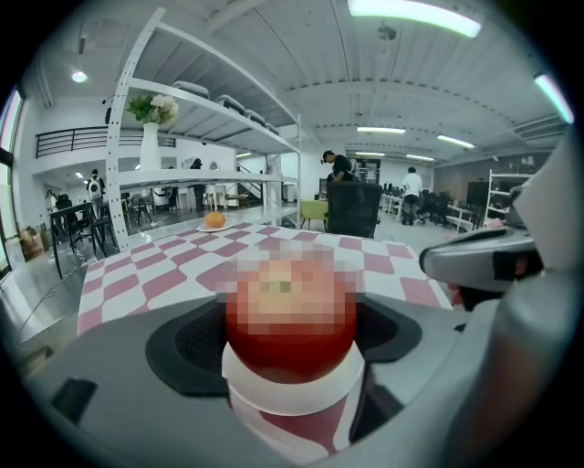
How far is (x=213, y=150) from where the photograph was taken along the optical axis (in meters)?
3.314

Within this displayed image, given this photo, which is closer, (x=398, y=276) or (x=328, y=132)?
(x=398, y=276)

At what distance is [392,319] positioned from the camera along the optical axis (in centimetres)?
4.6

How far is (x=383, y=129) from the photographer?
2.548 metres

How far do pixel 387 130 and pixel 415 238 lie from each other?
8.767ft

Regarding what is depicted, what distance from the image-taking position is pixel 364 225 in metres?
1.200

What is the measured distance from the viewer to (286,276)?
0.071m

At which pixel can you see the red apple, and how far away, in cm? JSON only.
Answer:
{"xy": [290, 314], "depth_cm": 5.4}

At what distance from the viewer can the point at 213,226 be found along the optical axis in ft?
1.640

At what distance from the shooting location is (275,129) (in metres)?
1.425

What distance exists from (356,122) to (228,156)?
3760mm

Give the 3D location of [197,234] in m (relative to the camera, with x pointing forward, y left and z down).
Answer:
(0.455, 0.347, 0.013)

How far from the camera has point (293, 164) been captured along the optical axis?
16.115ft

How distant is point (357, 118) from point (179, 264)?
15.110 ft

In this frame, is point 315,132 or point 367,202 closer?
point 367,202

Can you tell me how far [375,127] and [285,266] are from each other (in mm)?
4160

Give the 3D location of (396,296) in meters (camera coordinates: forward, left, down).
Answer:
(0.174, -0.166, 0.104)

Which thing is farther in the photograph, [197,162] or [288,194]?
[288,194]
